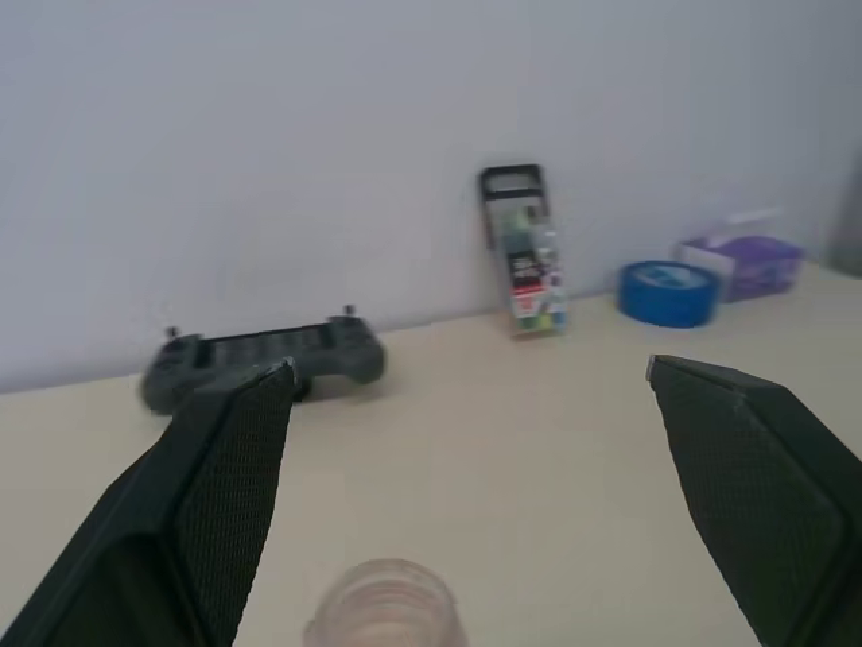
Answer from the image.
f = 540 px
The scene depth at the marker pack at (521, 252) is 61.5 cm.
The breadth of the blue tape roll at (670, 290) is about 11.6 cm.
In the comparison between the game controller at (272, 345) and the blue tape roll at (670, 290), the closer to the camera is the game controller.
